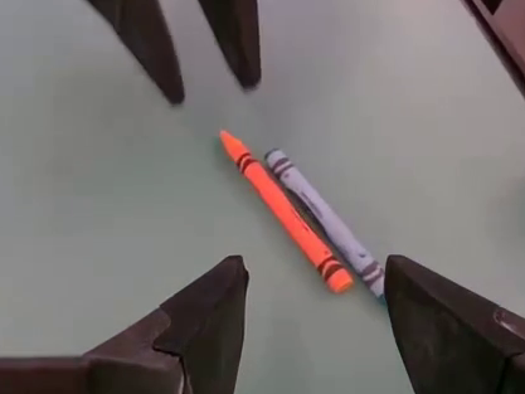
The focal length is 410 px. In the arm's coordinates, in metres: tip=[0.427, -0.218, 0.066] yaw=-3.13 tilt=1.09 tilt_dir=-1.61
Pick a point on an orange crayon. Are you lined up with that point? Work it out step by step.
Orange crayon: at (331, 270)
Spot straight below the gripper: (290, 364)
Offset right in the image ≈ 0.015 m
Offset up in the image ≈ 0.032 m
Image right, in the arm's axes = (cos(yaw), sin(yaw)) = (cos(-3.13), sin(-3.13)) = (-1.000, -0.012)
Image up, in the arm's axes = (-sin(yaw), cos(yaw)) = (0.012, -1.000)
Move = offset right * image right + offset up * image up = 0.015 * (-1.000, -0.012) + 0.032 * (0.012, -1.000) = (-0.015, -0.032) m
Goal = tip + move = (0.427, -0.218) + (-0.015, -0.032) = (0.412, -0.250) m
Distance to move = sqrt((-0.015)^2 + (-0.032)^2) = 0.035 m
Lined up (within 0.02 m)? 0.035 >= 0.02, so no
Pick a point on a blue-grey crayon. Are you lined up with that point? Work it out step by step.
Blue-grey crayon: at (356, 256)
Spot straight below the gripper: (290, 364)
Offset right in the image ≈ 0.025 m
Offset up in the image ≈ 0.036 m
Image right, in the arm's axes = (cos(yaw), sin(yaw)) = (cos(-3.13), sin(-3.13)) = (-1.000, -0.012)
Image up, in the arm's axes = (-sin(yaw), cos(yaw)) = (0.012, -1.000)
Move = offset right * image right + offset up * image up = 0.025 * (-1.000, -0.012) + 0.036 * (0.012, -1.000) = (-0.025, -0.036) m
Goal = tip + move = (0.427, -0.218) + (-0.025, -0.036) = (0.402, -0.254) m
Distance to move = sqrt((-0.025)^2 + (-0.036)^2) = 0.044 m
Lined up (within 0.02 m)? 0.044 >= 0.02, so no
